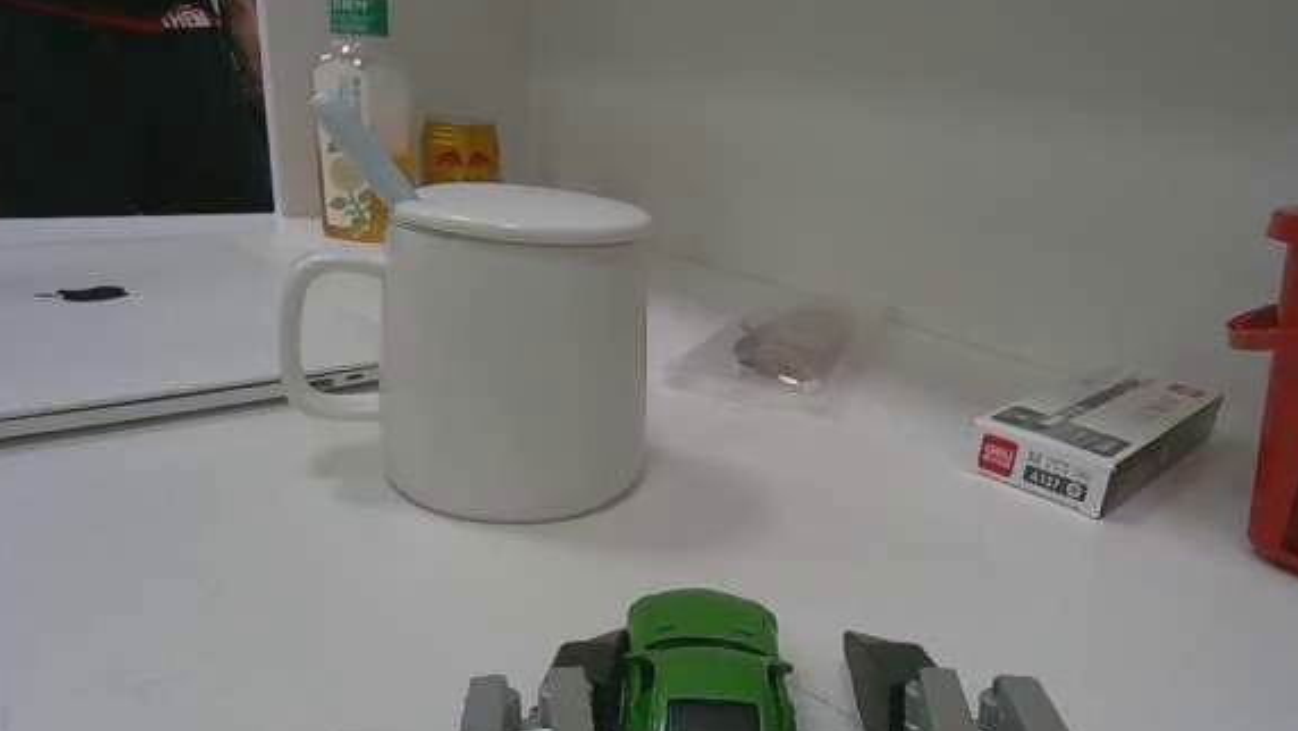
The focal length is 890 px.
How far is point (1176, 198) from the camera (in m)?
0.454
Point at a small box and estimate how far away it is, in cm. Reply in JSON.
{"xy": [1092, 441], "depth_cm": 34.3}
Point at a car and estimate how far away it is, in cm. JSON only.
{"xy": [709, 668], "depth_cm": 19.5}
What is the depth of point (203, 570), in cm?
24.5
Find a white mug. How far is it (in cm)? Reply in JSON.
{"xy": [511, 393], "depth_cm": 27.1}
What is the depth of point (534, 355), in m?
0.268
